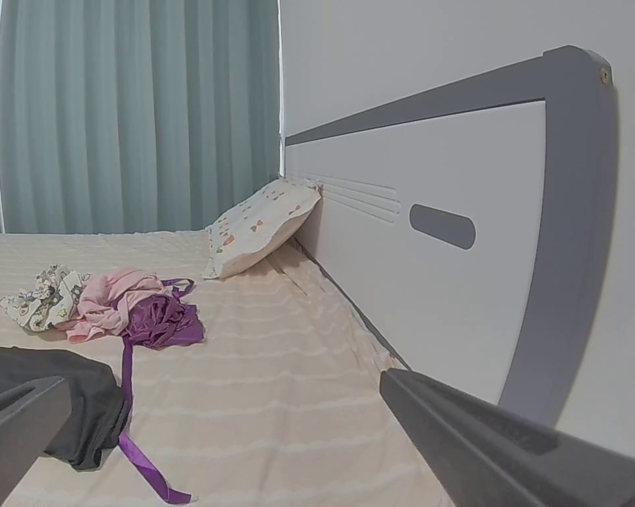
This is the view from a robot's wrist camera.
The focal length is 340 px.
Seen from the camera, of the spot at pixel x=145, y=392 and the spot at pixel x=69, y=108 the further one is the spot at pixel x=69, y=108.
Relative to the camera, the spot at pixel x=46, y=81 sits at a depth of 1.40 metres.
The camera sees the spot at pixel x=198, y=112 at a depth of 1.73 metres.
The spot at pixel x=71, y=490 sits 0.28 metres from the camera.
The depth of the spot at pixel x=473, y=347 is 0.42 metres.
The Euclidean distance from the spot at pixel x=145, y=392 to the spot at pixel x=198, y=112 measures 1.66 metres.
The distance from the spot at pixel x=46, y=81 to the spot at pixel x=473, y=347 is 2.27 metres.
